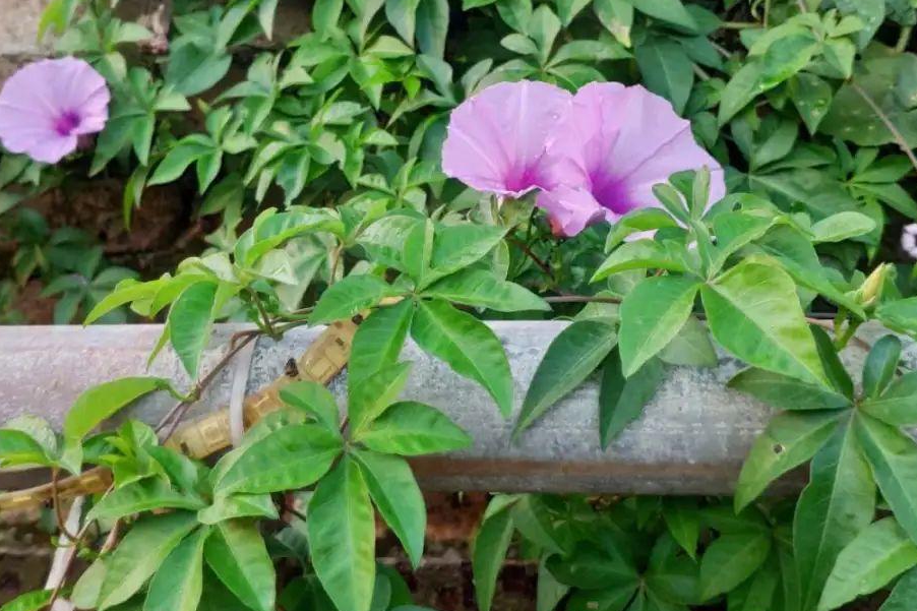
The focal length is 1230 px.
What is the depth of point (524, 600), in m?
0.67
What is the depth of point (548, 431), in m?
0.46
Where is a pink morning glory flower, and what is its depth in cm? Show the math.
Location: (618, 157)
Edges: (538, 198), (687, 121)
Size in pixels = √((687 − 538)² + (198 − 121)²) = 168 px
Physical size ≈ 7.7 cm
Depth = focal length × physical size ÷ size in pixels = 1230 × 7.7 ÷ 168 = 56.4 cm
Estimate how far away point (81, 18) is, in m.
0.81
